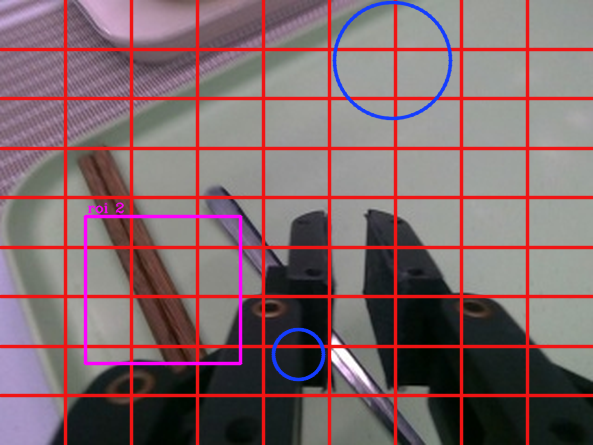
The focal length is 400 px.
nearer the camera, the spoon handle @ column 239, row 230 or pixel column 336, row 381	pixel column 336, row 381
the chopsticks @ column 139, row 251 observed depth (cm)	15.0
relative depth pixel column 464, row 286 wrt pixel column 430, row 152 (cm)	-3.3
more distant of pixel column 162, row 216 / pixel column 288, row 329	pixel column 162, row 216
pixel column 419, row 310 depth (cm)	7.4
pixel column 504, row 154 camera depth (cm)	17.1
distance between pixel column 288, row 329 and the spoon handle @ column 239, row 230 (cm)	9.6
